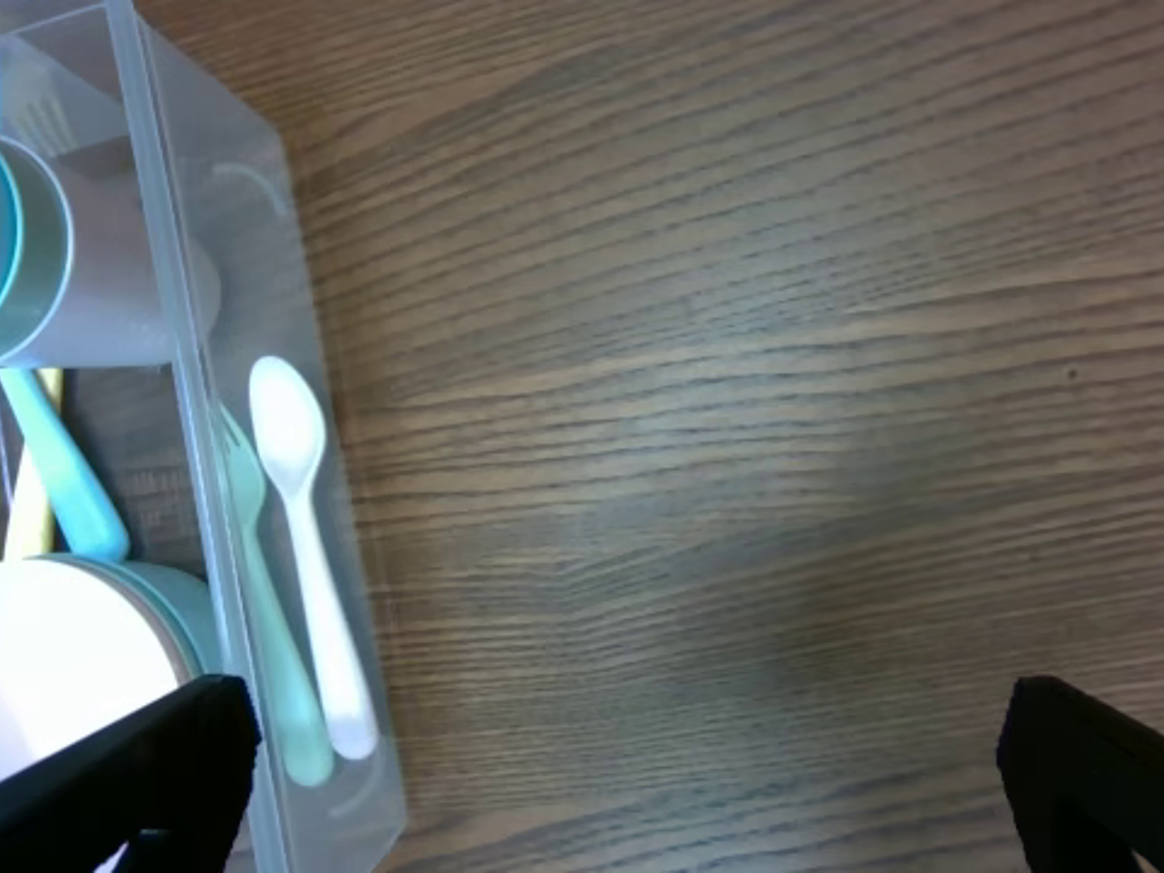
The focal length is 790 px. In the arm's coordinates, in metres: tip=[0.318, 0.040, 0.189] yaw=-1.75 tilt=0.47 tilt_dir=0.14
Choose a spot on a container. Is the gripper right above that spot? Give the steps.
Container: pixel (10, 61)
Where the gripper would land: (702, 539)
Gap right in the image ≈ -0.231 m
Gap up in the image ≈ 0.162 m
Image right, in the arm's axes = (cos(yaw), sin(yaw)) = (cos(-1.75), sin(-1.75)) = (-0.178, -0.984)
Image up, in the arm's axes = (-sin(yaw), cos(yaw)) = (0.984, -0.178)
Move = gap right * image right + gap up * image up = -0.231 * (-0.178, -0.984) + 0.162 * (0.984, -0.178) = (0.201, 0.198) m
New position = tip + move = (0.318, 0.040) + (0.201, 0.198) = (0.519, 0.238) m
Length of the move = sqrt(0.201^2 + 0.198^2) = 0.282 m
Lined up (within 0.02 m)? 0.282 >= 0.02, so no
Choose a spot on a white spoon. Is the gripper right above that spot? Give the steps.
White spoon: pixel (287, 411)
Where the gripper would land: (702, 539)
Gap right in the image ≈ -0.151 m
Gap up in the image ≈ 0.046 m
Image right, in the arm's axes = (cos(yaw), sin(yaw)) = (cos(-1.75), sin(-1.75)) = (-0.178, -0.984)
Image up, in the arm's axes = (-sin(yaw), cos(yaw)) = (0.984, -0.178)
Move = gap right * image right + gap up * image up = -0.151 * (-0.178, -0.984) + 0.046 * (0.984, -0.178) = (0.072, 0.140) m
New position = tip + move = (0.318, 0.040) + (0.072, 0.140) = (0.390, 0.180) m
Length of the move = sqrt(0.072^2 + 0.140^2) = 0.157 m
Lined up (within 0.02 m)? 0.157 >= 0.02, so no
